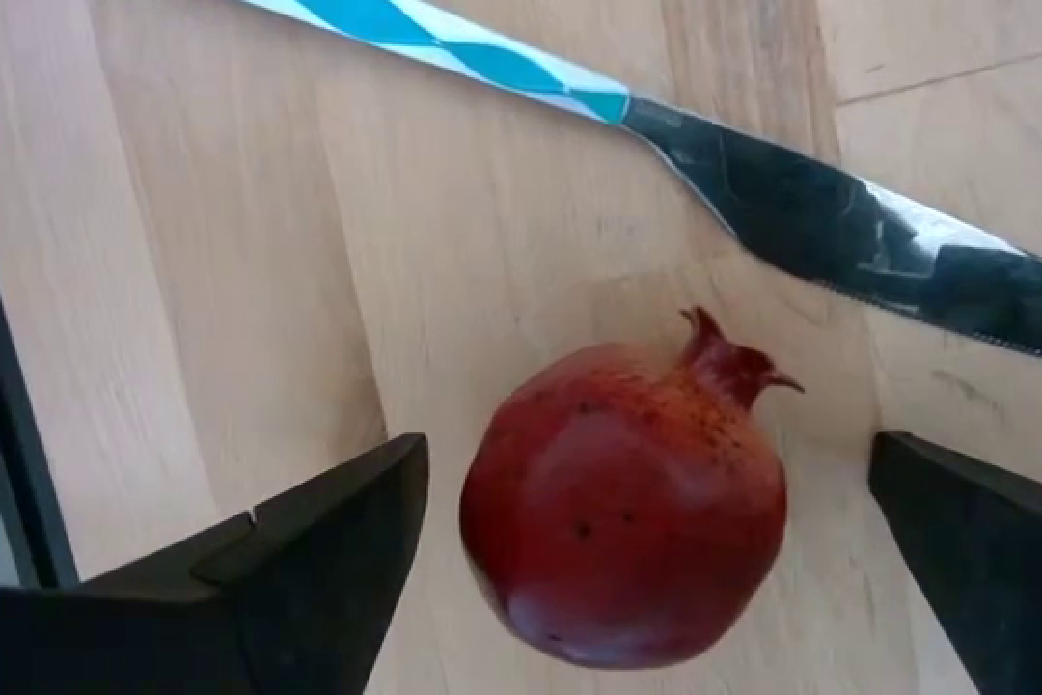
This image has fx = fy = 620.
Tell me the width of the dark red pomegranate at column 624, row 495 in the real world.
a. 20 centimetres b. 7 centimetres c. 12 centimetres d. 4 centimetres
d
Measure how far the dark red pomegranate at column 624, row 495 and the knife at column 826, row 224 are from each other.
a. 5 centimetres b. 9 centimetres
a
